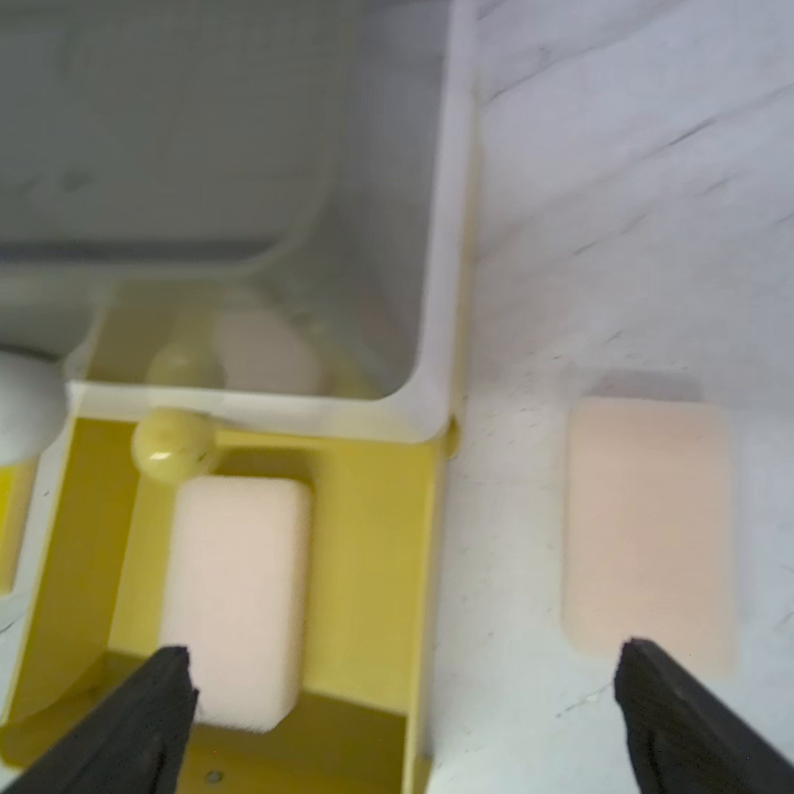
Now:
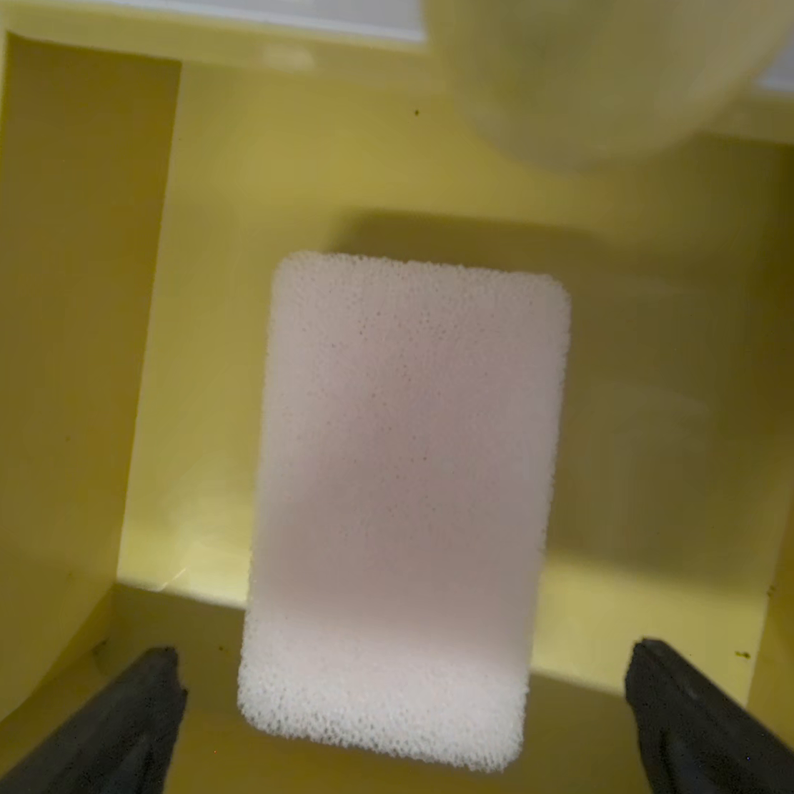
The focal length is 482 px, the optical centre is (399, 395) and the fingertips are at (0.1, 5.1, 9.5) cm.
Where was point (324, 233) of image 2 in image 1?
[208, 465]
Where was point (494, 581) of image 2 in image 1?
[260, 626]
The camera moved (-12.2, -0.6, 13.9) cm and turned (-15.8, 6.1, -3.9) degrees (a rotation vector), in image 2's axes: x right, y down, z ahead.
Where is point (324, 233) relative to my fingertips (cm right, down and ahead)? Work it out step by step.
Match in image 1: (208, 465)
Lens distortion: small
Corrected for the turn = (208, 465) rotated by (15.8, -6.1, 3.9) degrees = (145, 316)
Parallax in x = 145 - 324 = -179 px
Pixels from centre = 145 - 399 = -254 px
Depth = (focal length · move right - pixels from centre · move ahead) / parallax = (482 · (-12.2) - (-254) · 13.9) / (-179) = (-5880.4 - (-3530.6)) / (-179) = -2349.8 / (-179) = 13.1 cm
Right of the camera ≈ -2.0 cm
Down from the camera ≈ -4.1 cm
Offset = (right, down, depth) - fingertips = (-2.0, -4.1, 13.1) - (0.1, 5.1, 9.5) = (-2.1, -9.2, 3.6) cm
Is that point where the fingertips would close? no
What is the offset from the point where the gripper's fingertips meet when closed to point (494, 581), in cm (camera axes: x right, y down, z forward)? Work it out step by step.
Match in image 1: (260, 626)
Lens distortion: small
Corrected for the turn = (260, 626) rotated by (15.8, -6.1, 3.9) degrees = (206, 473)
Parallax in x = 206 - 494 = -288 px
Pixels from centre = 206 - 399 = -193 px
Depth = (focal length · move right - pixels from centre · move ahead) / parallax = (482 · (-12.2) - (-193) · 13.9) / (-288) = (-5880.4 - (-2682.7)) / (-288) = -3197.7 / (-288) = 11.1 cm
Right of the camera ≈ 2.2 cm
Down from the camera ≈ 4.0 cm
Offset = (right, down, depth) - fingertips = (2.2, 4.0, 11.1) - (0.1, 5.1, 9.5) = (2.1, -1.1, 1.6) cm
Is that point where the fingertips would close? no
